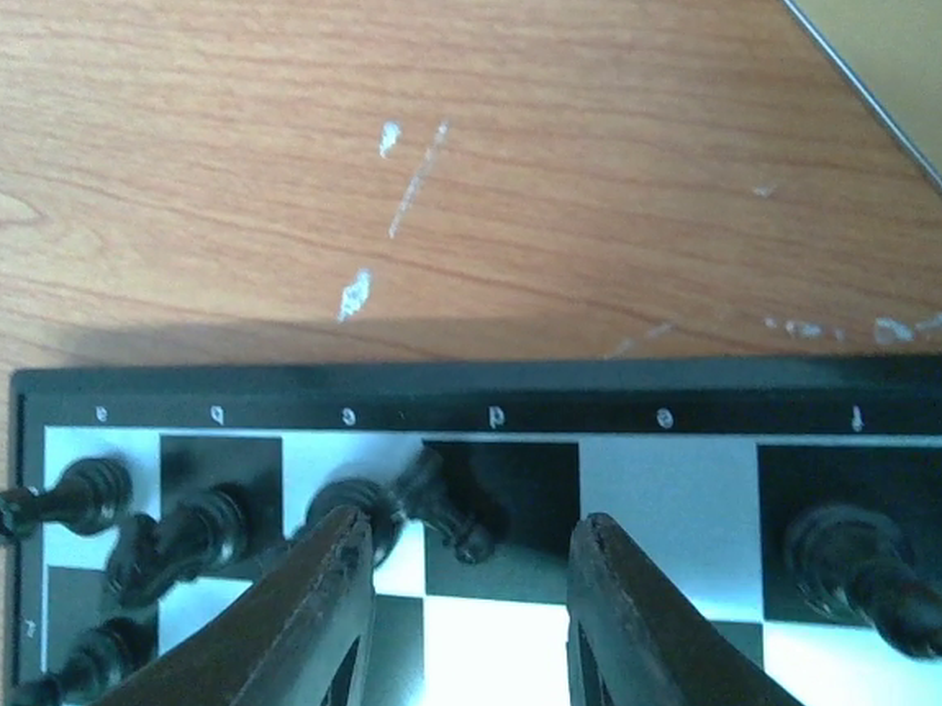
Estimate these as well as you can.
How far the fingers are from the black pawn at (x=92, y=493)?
94 mm.

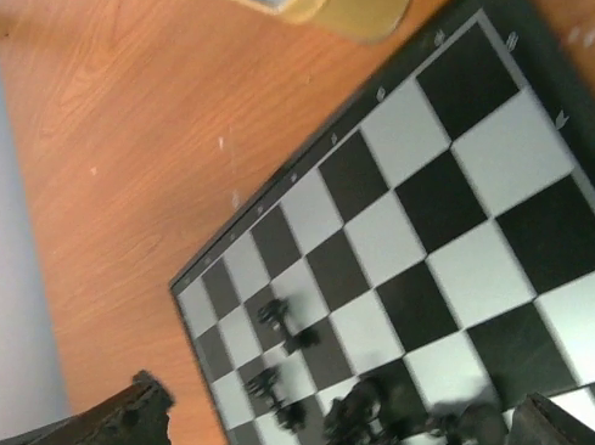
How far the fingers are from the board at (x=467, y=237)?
101 mm.

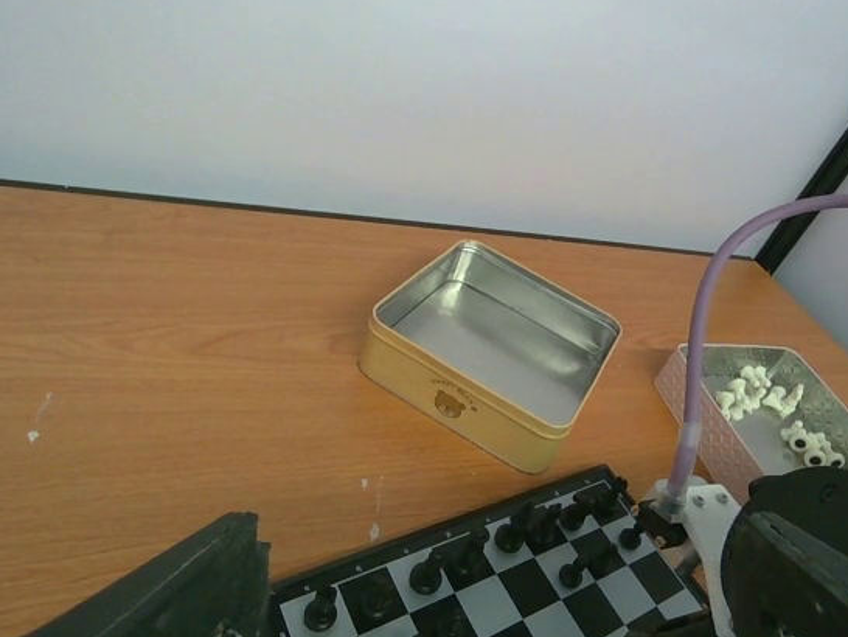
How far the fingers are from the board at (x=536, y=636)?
307 mm.

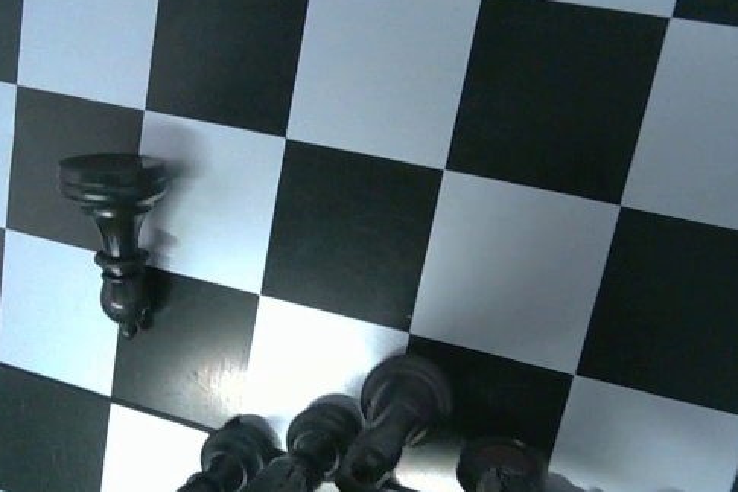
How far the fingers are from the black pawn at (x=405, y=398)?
14 mm.

